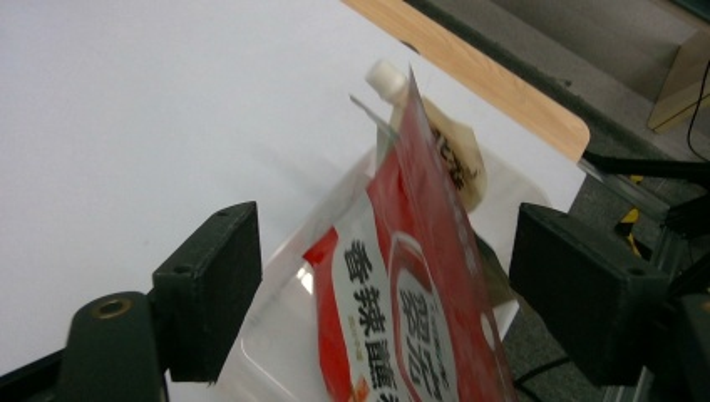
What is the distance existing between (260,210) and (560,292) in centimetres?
27.5

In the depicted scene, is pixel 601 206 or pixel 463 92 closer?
pixel 463 92

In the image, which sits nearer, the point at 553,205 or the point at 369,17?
the point at 553,205

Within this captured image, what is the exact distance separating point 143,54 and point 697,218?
1.462 m

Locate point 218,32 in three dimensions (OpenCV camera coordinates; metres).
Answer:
(-0.149, -0.184, 0.397)

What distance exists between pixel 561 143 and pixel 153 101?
0.458 m

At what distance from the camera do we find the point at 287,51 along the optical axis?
401mm

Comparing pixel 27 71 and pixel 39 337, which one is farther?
pixel 27 71

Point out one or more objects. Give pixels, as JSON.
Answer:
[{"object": "beige pouch", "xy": [447, 159]}, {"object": "red pouch", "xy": [419, 293]}]

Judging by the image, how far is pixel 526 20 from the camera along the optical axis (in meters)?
1.467

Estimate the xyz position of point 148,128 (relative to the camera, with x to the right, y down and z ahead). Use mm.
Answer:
(-192, -68, 338)

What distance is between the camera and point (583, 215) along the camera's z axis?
3.790 feet

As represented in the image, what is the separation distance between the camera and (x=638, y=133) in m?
1.318

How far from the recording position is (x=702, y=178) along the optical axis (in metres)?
1.026

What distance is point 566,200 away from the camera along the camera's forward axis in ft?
1.265

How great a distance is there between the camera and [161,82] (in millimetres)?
359

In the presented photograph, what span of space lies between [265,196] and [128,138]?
137 mm

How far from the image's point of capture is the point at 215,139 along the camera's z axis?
343 mm
